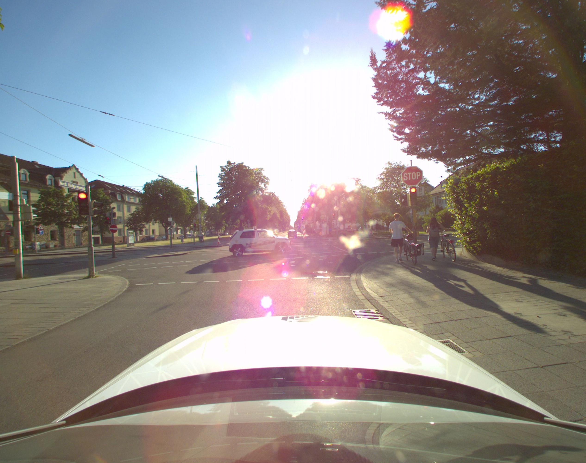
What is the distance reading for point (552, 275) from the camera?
5.01 meters

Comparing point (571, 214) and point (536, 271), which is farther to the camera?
point (536, 271)

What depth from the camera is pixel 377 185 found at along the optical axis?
121 ft

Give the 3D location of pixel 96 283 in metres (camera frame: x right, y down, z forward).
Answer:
(-6.30, 1.62, 7.32)

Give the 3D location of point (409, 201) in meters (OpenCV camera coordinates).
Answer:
(17.46, -4.51, 33.38)

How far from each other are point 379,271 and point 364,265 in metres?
1.56

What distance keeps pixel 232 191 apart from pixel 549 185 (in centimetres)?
3611

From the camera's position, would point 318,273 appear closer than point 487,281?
No

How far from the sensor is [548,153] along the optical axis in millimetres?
4872

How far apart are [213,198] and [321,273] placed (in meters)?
33.5

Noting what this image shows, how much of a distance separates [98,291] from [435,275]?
29.9ft

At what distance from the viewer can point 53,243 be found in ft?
145

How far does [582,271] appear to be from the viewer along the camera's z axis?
4.61 m

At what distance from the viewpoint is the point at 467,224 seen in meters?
7.59

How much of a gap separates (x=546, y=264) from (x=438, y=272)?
2.24 m

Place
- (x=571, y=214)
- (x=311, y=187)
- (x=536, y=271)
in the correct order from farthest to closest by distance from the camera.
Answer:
(x=311, y=187) > (x=536, y=271) > (x=571, y=214)

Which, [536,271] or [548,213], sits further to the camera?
[536,271]

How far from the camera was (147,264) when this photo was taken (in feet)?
39.5

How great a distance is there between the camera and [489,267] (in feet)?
20.7

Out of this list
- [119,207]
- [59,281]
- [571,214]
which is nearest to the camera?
[571,214]

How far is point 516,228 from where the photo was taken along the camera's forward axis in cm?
582

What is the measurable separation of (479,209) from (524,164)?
1788 millimetres

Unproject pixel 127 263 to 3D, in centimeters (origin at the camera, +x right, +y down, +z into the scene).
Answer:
(-911, 176, 1256)
